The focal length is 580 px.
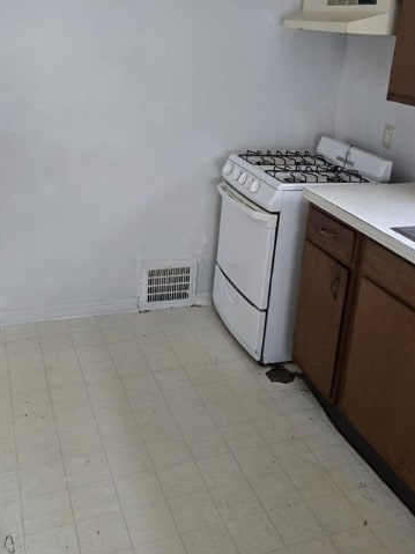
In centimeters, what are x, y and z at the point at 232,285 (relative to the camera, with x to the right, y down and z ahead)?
(13, 4, 299)

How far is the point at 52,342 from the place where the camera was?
2.96m

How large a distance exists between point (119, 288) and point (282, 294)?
0.98 meters

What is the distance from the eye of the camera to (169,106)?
9.67 feet

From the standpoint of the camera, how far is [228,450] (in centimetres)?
231

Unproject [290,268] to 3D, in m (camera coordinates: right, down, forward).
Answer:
(0.38, -0.04, 2.67)

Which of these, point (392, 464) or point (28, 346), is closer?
point (392, 464)

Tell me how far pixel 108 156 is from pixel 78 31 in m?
0.61

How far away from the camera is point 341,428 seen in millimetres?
2435

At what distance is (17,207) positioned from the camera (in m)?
2.89

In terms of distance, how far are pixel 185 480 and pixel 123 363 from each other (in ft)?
2.65

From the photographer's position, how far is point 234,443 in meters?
2.35

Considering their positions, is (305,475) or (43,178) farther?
(43,178)

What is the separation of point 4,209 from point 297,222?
1424mm

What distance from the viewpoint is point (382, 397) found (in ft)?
6.84

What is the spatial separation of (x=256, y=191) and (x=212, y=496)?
50.9 inches

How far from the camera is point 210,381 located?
2729 mm

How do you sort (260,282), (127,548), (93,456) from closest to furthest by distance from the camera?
1. (127,548)
2. (93,456)
3. (260,282)

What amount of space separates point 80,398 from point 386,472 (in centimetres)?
128

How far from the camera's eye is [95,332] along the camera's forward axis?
307cm

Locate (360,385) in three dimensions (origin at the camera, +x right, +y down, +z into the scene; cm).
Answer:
(58, 41, 221)

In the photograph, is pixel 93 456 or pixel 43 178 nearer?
pixel 93 456

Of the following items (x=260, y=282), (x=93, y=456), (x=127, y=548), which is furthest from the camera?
(x=260, y=282)
